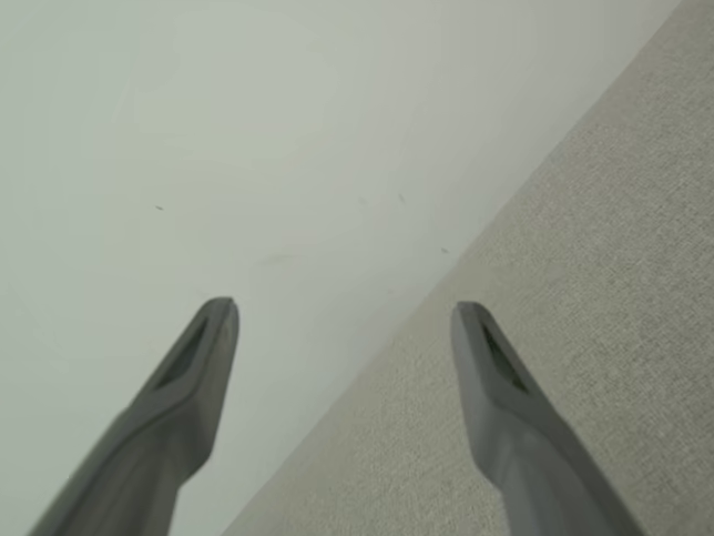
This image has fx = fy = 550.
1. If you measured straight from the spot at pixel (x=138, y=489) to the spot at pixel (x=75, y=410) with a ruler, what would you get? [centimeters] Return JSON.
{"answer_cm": 86.3}
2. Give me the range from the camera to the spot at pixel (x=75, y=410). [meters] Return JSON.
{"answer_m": 0.818}
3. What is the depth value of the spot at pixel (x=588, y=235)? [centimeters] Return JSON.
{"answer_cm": 28.6}
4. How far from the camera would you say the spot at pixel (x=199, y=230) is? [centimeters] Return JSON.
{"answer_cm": 67.6}
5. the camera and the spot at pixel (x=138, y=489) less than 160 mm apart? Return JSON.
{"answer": true}
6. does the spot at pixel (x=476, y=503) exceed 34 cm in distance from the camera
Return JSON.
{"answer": false}
